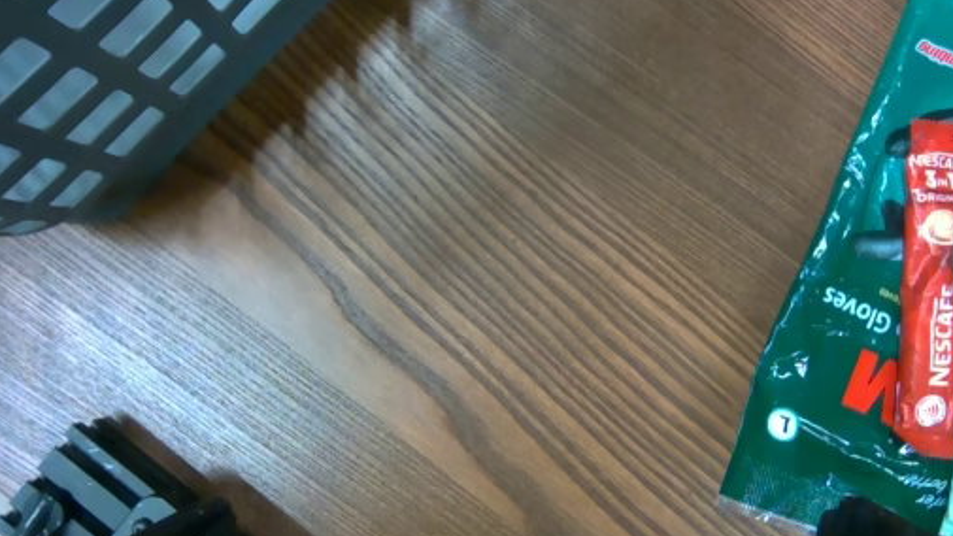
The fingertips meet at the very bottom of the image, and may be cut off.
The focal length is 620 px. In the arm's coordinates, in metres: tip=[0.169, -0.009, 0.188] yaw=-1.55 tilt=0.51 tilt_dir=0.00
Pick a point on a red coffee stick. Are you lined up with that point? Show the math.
Red coffee stick: pixel (938, 161)
Spot straight below the gripper: (531, 406)
Gap right in the picture ≈ 0.187 m
Gap up in the picture ≈ 0.116 m
Picture right, in the arm's axes = (cos(yaw), sin(yaw)) = (cos(-1.55), sin(-1.55)) = (0.021, -1.000)
Picture up, in the arm's axes = (-sin(yaw), cos(yaw)) = (1.000, 0.021)
Move = gap right * picture right + gap up * picture up = 0.187 * (0.021, -1.000) + 0.116 * (1.000, 0.021) = (0.120, -0.185) m
Target = tip + move = (0.169, -0.009) + (0.120, -0.185) = (0.289, -0.194) m
Distance to move = sqrt(0.120^2 + (-0.185)^2) = 0.221 m
Lined up (within 0.02 m)? 0.221 >= 0.02, so no
